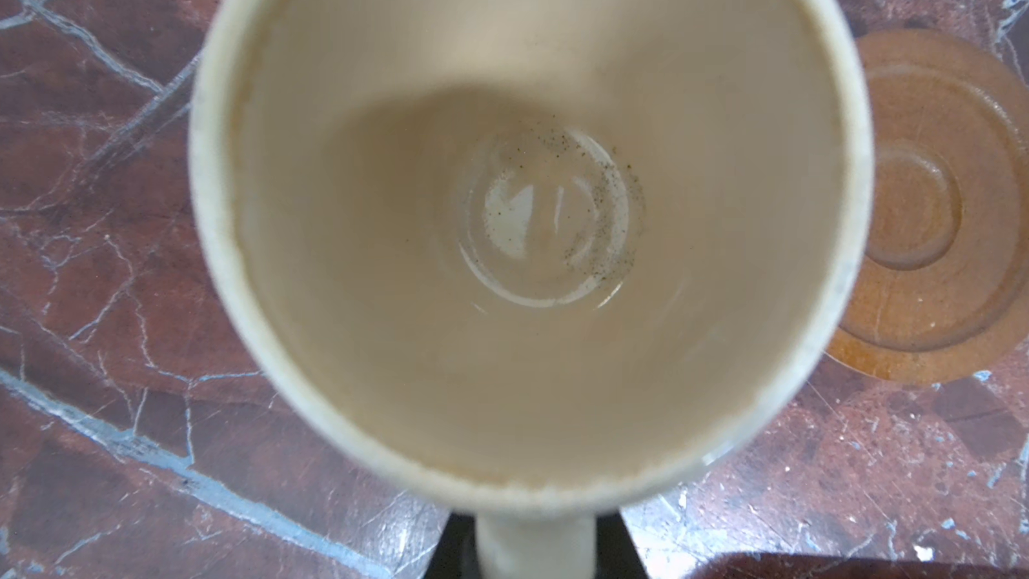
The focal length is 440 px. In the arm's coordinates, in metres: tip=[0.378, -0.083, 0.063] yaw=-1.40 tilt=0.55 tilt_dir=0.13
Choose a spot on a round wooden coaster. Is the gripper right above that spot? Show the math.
Round wooden coaster: at (967, 244)
Going straight down, the gripper lands at: (530, 404)
Gap right in the picture ≈ 0.149 m
Gap up in the picture ≈ 0.049 m
Picture right, in the arm's axes = (cos(yaw), sin(yaw)) = (cos(-1.40), sin(-1.40)) = (0.170, -0.985)
Picture up, in the arm's axes = (-sin(yaw), cos(yaw)) = (0.985, 0.170)
Move = gap right · picture right + gap up · picture up = 0.149 · (0.170, -0.985) + 0.049 · (0.985, 0.170) = (0.074, -0.138) m
Goal = tip + move = (0.378, -0.083) + (0.074, -0.138) = (0.452, -0.221) m
Length of the move = √(0.074² + (-0.138)²) = 0.157 m
Lined up (within 0.02 m)? 0.157 ≥ 0.02, so no
